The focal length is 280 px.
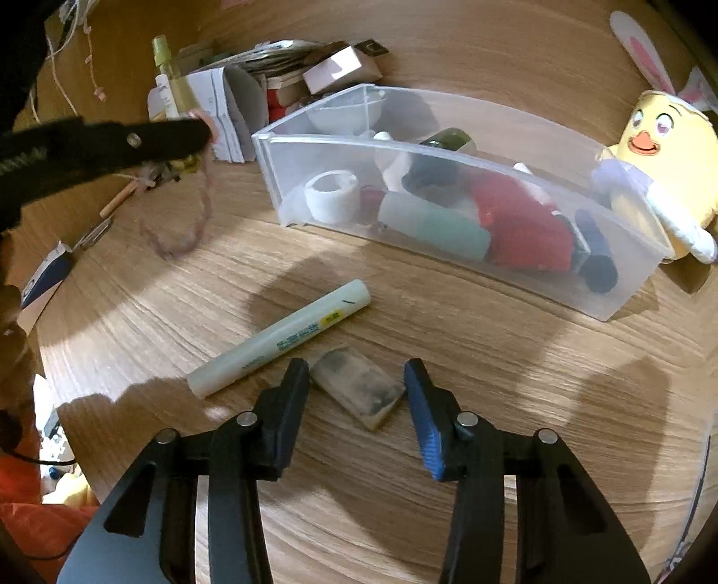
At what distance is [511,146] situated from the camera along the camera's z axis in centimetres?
20.4

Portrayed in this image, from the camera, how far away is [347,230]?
18.8 centimetres

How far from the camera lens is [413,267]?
17.0 cm

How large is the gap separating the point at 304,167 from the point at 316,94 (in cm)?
20.0

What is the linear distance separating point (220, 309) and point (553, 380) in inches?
7.90

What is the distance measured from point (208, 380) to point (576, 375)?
195mm

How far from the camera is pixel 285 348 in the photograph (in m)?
0.132

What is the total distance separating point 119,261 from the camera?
21.7 cm

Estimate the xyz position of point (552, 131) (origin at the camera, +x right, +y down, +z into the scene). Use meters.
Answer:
(0.181, -0.152, 0.169)

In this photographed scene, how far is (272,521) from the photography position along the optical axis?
8.9cm

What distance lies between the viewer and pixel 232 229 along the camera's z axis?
0.215 metres

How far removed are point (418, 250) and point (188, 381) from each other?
0.154m

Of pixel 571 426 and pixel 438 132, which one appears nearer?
pixel 571 426

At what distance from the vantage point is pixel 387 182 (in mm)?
139

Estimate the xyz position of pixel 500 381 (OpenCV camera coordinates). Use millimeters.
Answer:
(73, 41, 120)

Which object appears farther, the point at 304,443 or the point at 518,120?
the point at 518,120

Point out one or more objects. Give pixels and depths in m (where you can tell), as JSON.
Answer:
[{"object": "pale green marker", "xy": [278, 337], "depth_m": 0.131}, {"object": "bin", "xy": [449, 148]}, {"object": "dirty eraser", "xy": [359, 387], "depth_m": 0.119}, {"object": "bracelet", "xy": [198, 224]}]

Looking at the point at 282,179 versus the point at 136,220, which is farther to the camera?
the point at 136,220
